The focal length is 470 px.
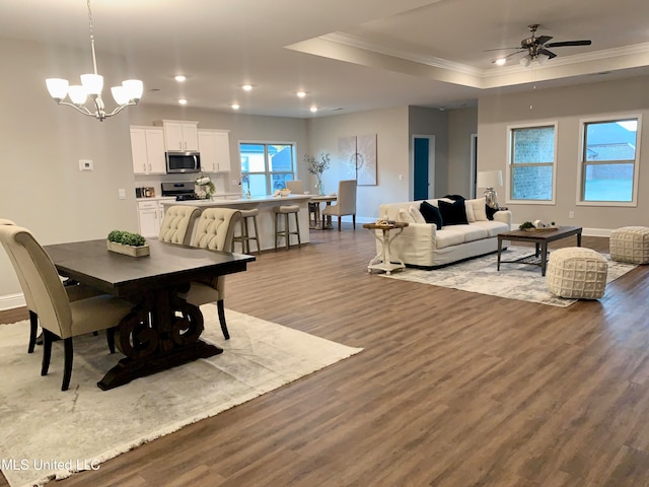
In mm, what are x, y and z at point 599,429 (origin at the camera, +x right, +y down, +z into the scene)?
(1346, 910, 2311)

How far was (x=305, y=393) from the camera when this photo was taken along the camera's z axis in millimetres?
2775

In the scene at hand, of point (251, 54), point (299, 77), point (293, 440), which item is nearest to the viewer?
point (293, 440)

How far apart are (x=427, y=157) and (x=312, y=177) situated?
9.90 feet

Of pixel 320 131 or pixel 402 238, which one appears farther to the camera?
pixel 320 131

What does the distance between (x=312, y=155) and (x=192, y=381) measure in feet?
32.5

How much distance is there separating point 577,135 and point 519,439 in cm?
767

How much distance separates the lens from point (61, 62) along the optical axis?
4844 mm

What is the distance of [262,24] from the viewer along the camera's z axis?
4414 millimetres

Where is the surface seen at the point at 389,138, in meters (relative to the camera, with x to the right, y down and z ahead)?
(1.47, -2.36, 10.62)

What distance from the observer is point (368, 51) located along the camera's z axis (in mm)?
6281

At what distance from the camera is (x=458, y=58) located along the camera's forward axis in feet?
23.8

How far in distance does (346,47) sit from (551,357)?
4440 millimetres

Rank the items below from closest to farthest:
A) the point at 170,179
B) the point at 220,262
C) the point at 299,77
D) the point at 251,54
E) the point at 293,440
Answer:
the point at 293,440 < the point at 220,262 < the point at 251,54 < the point at 299,77 < the point at 170,179

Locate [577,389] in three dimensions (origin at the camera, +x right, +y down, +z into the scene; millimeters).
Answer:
(1463, 841, 2732)

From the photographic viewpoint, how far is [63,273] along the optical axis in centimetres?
308

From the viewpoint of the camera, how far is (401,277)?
18.4ft

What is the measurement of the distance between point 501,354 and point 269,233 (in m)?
5.22

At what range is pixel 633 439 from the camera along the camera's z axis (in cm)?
221

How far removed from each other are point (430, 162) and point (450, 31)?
5.55m

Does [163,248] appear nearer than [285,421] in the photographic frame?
No

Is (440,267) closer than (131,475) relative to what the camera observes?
No

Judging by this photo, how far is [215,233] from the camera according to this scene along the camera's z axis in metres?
3.79
